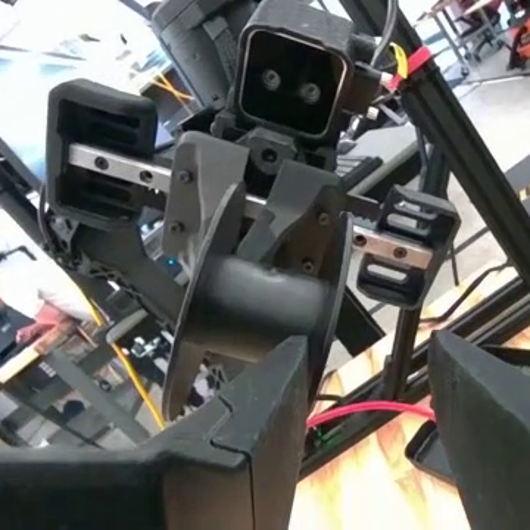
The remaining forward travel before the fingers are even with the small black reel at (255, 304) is 0.6 inches.
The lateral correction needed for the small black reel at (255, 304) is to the left.
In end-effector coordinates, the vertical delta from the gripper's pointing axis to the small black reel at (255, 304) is 0.2 inches up.
